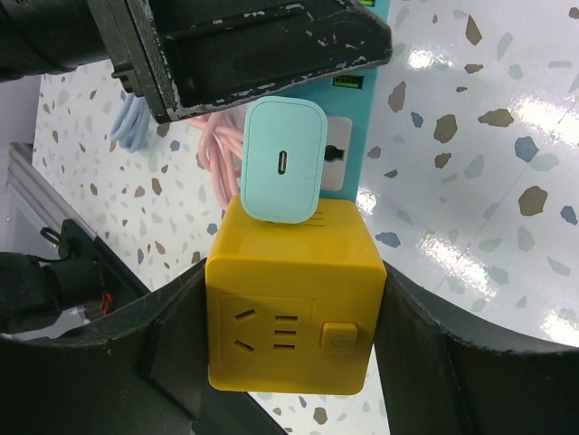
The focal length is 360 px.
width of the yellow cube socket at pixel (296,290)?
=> 5.7 cm
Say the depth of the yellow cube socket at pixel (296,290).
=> 11.5 cm
